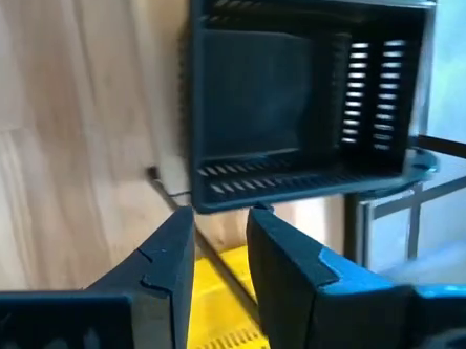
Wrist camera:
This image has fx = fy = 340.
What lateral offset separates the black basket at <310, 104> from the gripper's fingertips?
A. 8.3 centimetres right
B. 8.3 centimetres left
A
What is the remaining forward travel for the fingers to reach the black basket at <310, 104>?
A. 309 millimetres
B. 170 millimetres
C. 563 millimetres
B
